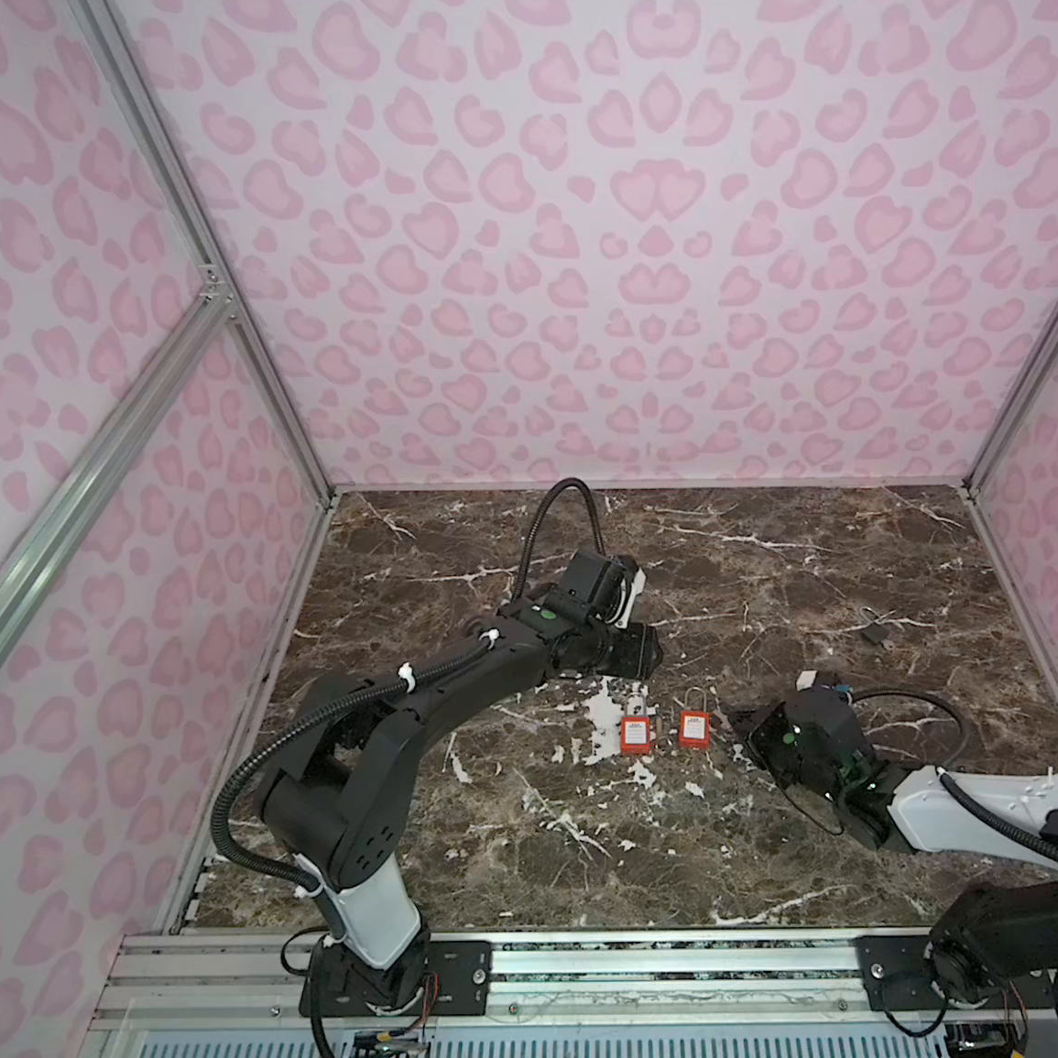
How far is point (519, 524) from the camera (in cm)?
118.3
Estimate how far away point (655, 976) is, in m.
0.760
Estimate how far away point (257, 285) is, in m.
0.967
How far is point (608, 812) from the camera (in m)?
0.867
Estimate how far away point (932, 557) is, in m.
1.126
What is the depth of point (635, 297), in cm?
100.1
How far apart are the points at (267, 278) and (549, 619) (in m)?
0.682
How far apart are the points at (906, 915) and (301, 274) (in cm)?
113.1
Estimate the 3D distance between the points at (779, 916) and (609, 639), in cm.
37.5
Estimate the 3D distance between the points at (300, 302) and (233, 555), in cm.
38.1
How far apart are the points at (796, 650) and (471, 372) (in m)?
0.661
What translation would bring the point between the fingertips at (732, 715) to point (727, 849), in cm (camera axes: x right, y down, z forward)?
-1.7, 14.7, -6.6
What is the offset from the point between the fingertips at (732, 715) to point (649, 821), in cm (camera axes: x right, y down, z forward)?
-11.1, 12.1, -4.4
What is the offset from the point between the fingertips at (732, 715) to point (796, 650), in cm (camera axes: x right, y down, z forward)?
11.4, -6.8, 11.1
